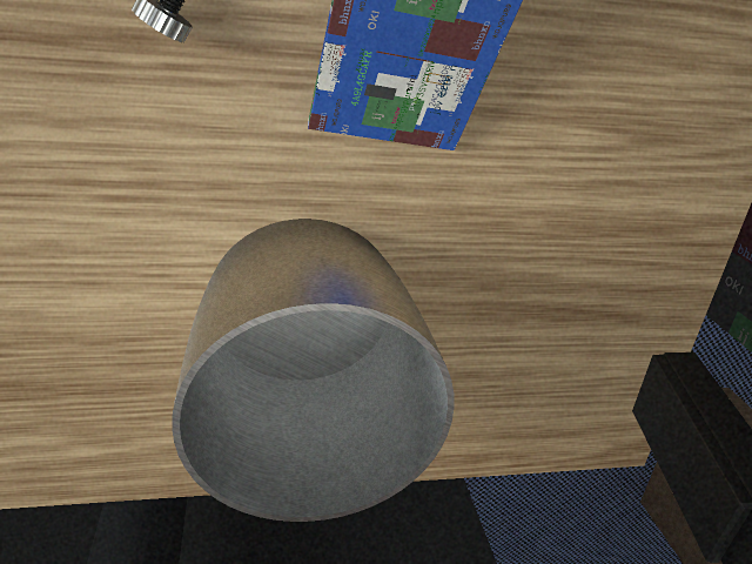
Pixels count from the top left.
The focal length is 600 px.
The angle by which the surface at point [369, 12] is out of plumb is 65 deg.
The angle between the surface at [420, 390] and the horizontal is 88 deg.
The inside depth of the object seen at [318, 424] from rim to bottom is 9.9 cm.
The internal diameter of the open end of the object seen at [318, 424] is 11.7 cm.
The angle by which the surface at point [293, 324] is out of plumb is 90 deg.
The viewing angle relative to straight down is 30 deg.
